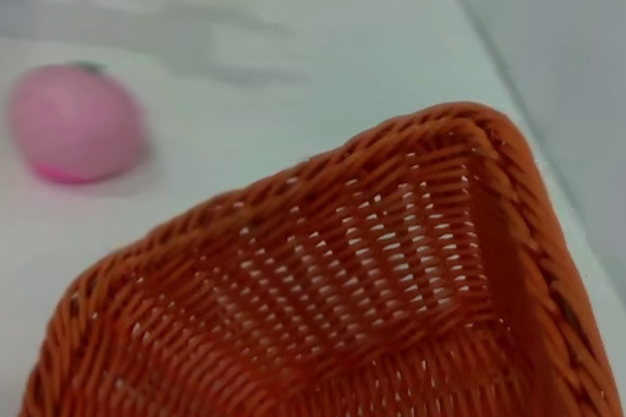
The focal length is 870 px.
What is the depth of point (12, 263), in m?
0.416
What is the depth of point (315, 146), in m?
0.542
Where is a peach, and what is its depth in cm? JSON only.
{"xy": [74, 124], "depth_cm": 43.9}
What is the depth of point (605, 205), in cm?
53.8
